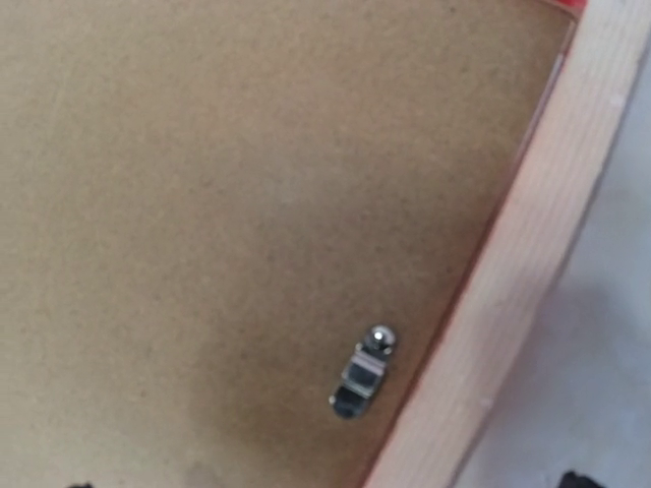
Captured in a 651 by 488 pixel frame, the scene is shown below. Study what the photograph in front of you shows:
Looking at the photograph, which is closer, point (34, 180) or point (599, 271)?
point (599, 271)

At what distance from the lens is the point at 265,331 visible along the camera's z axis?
123 mm

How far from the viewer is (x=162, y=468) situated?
125mm

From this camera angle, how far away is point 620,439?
0.367 ft

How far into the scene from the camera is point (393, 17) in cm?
12.5

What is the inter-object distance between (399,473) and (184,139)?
9.9cm

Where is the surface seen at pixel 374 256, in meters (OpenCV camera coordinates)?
(0.013, 0.003, 0.122)

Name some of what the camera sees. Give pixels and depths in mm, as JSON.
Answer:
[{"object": "rail", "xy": [529, 286], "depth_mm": 115}]

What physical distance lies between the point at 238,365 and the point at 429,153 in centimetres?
6.9

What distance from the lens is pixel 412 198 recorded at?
12.2 cm

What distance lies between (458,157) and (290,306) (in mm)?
54

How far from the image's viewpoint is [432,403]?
4.64 inches

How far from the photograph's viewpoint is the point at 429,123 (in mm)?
122

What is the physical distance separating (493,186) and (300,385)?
2.59 inches

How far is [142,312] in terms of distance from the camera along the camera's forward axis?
0.129 m

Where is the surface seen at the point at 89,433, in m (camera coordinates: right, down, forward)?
(-0.063, 0.052, 0.130)
